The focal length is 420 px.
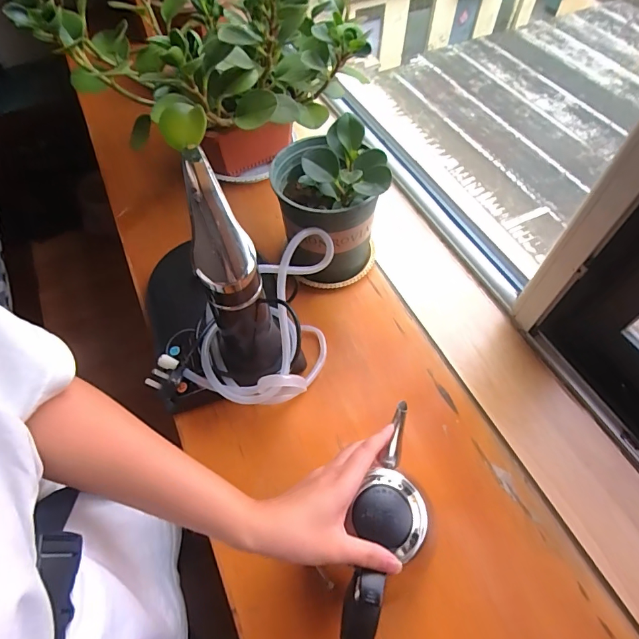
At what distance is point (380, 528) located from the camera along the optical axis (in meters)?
0.37

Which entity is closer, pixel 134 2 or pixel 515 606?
pixel 515 606

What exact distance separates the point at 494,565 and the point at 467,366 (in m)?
0.24

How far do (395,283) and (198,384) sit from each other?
0.36 meters

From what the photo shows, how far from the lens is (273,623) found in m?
0.44

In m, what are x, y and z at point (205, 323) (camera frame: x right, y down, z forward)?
(-0.153, 0.005, 0.562)

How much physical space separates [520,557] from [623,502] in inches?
5.42

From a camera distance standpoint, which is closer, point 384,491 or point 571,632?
point 384,491

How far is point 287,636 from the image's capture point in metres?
0.44

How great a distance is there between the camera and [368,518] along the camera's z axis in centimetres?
37.0

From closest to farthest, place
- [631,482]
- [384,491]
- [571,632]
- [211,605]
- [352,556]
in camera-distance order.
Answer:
[352,556], [384,491], [571,632], [631,482], [211,605]

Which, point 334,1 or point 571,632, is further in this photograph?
point 334,1

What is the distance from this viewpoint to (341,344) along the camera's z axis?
2.012 feet

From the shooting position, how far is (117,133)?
914 mm

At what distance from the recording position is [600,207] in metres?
0.43

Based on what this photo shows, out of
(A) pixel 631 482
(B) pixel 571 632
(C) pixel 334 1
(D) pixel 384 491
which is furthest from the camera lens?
(C) pixel 334 1

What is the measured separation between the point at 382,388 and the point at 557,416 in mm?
229

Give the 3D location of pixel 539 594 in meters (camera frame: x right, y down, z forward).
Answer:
(0.238, 0.298, 0.454)

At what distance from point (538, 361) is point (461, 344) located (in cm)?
10.8

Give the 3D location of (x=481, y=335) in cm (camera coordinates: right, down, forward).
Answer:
(24.1, 2.4, 62.1)

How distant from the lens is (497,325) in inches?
24.71

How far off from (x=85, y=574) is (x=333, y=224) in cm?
43.7

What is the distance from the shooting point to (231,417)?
0.56m
